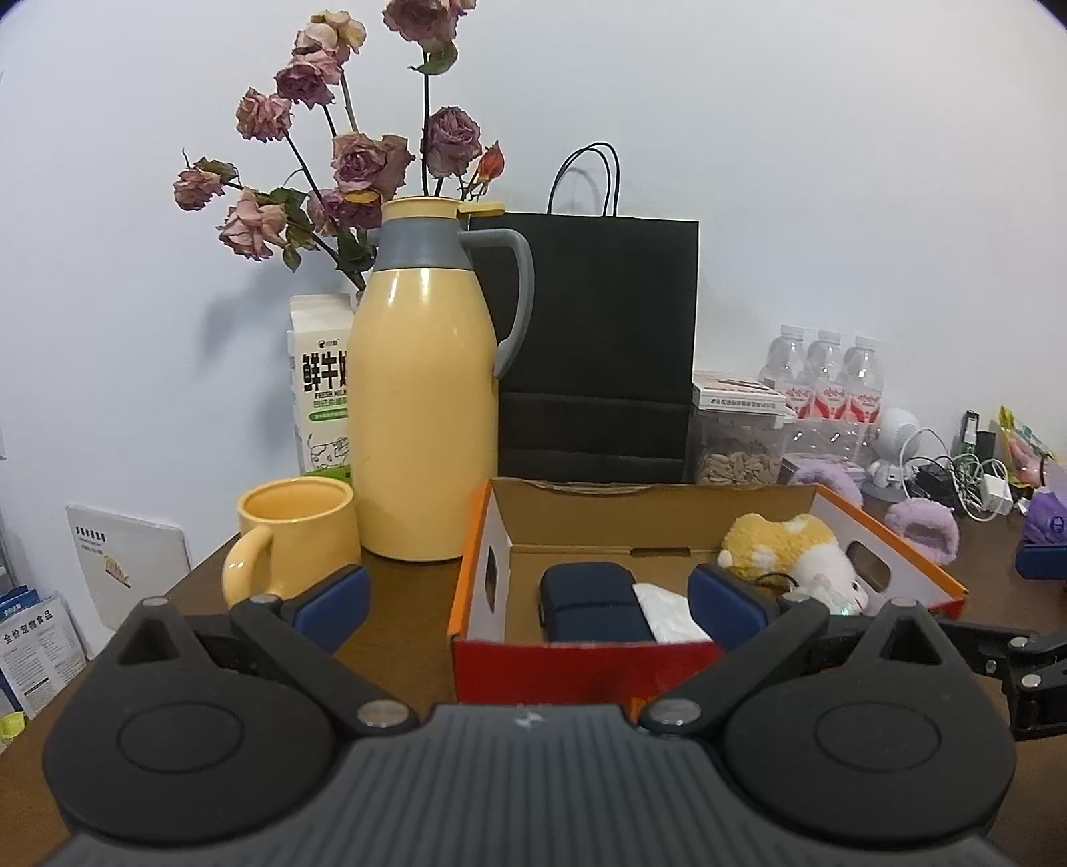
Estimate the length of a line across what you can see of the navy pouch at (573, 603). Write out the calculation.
Physical span ~ 6.8 cm
Edges: (539, 604), (638, 602)
Span in the image = sqrt((638 - 539)**2 + (604 - 602)**2) = 99 px
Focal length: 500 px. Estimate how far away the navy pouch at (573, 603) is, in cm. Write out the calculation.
Distance = focal length * physical span / span in the image = 500 * 6.8 / 99 = 34.3 cm
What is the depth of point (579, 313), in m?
0.519
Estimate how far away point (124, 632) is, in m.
0.066
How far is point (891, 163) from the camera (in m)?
0.519
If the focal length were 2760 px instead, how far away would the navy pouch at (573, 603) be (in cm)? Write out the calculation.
Distance = focal length * physical span / span in the image = 2760 * 6.8 / 99 = 189.6 cm
